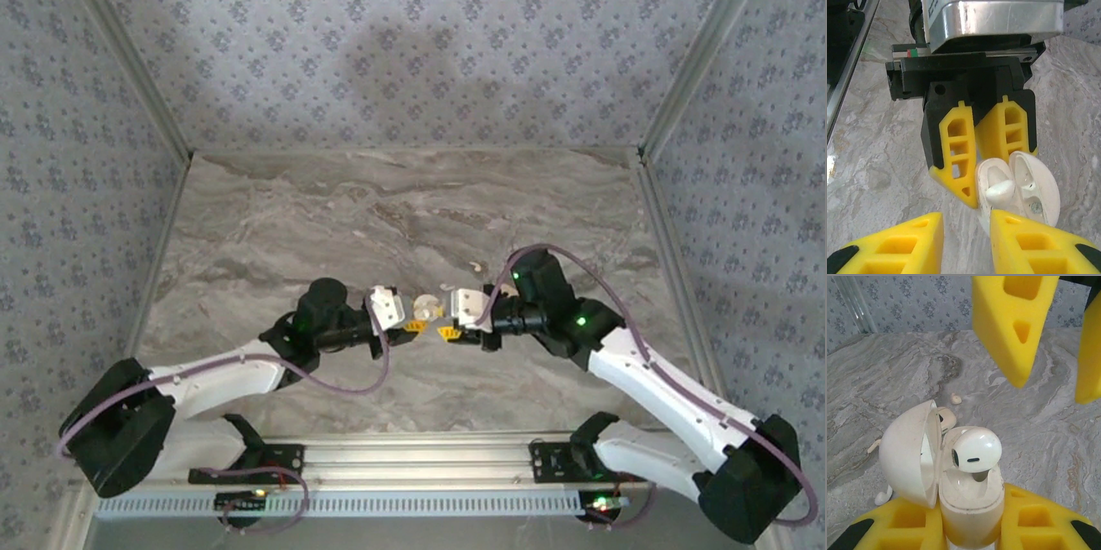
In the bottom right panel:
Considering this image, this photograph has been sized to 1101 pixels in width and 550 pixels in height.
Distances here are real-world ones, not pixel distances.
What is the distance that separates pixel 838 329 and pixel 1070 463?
2.374ft

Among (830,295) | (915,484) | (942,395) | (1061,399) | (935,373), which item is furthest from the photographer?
(830,295)

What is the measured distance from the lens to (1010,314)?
0.203ft

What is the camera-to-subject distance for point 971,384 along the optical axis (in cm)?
41.9

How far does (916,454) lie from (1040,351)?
18.32 inches

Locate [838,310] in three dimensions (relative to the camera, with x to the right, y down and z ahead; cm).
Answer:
(-37.9, -31.0, 66.9)

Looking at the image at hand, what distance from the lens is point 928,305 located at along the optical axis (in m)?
0.637

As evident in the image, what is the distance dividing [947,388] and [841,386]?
24.5 cm

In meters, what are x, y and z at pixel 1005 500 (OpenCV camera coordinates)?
(0.014, 0.029, 0.074)

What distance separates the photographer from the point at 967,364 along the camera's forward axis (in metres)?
0.474

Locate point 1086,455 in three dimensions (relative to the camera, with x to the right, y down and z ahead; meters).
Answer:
(0.153, 0.053, 0.276)

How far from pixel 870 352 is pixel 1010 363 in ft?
1.956

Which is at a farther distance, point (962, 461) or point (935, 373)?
point (935, 373)

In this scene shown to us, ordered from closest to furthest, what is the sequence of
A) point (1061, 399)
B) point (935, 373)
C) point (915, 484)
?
point (915, 484) → point (1061, 399) → point (935, 373)

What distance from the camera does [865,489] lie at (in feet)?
0.943

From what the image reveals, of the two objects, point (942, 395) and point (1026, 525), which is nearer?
point (1026, 525)

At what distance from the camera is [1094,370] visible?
6.3 centimetres

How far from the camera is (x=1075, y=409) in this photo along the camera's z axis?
33.5 centimetres

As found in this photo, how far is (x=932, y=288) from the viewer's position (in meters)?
0.602

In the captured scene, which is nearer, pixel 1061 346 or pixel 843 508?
pixel 843 508

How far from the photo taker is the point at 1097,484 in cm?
24.8

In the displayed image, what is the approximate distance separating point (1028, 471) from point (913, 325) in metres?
0.594

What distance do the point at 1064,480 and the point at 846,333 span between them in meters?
0.736
